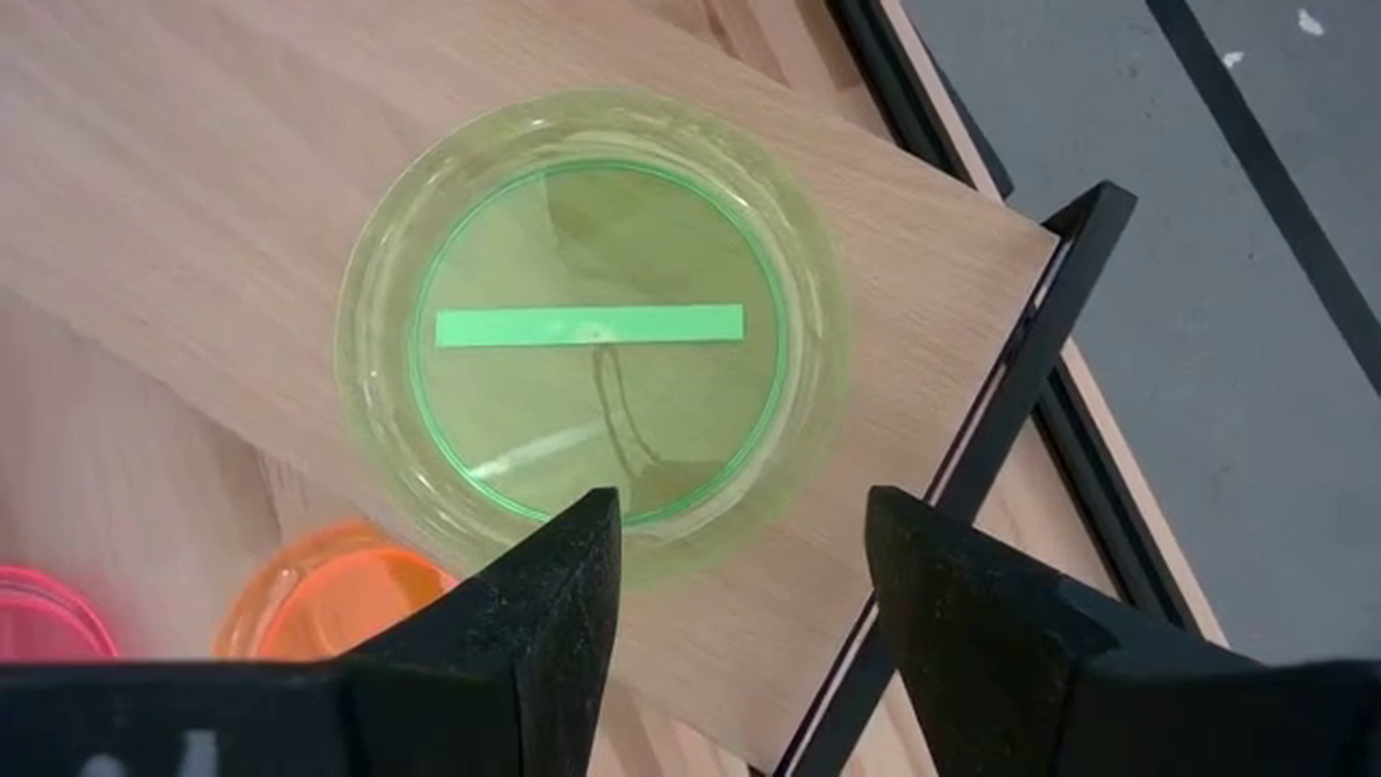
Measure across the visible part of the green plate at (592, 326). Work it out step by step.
Actual size ≈ 16.9 cm
Opposite edges: (337, 335), (846, 335)
Size in the image = 846 - 337 = 509 px
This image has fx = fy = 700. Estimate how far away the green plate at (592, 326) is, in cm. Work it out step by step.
Distance from the camera = focal length * actual size / size in the image = 700 * 16.9 / 509 = 23.2 cm
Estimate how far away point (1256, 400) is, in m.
1.40
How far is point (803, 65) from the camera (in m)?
0.41
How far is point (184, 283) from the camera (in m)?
0.23
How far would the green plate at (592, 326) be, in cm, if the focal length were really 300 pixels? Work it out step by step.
Distance from the camera = focal length * actual size / size in the image = 300 * 16.9 / 509 = 10.0 cm
